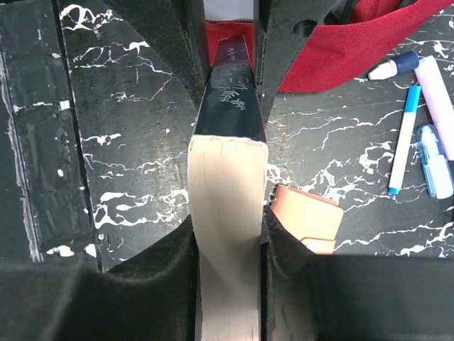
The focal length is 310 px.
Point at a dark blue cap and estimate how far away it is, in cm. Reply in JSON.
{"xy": [407, 60], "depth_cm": 32.7}
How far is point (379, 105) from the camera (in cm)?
34.8
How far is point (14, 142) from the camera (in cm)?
33.7
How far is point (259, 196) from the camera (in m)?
0.091
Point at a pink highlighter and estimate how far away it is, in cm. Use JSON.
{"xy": [430, 78], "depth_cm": 33.4}
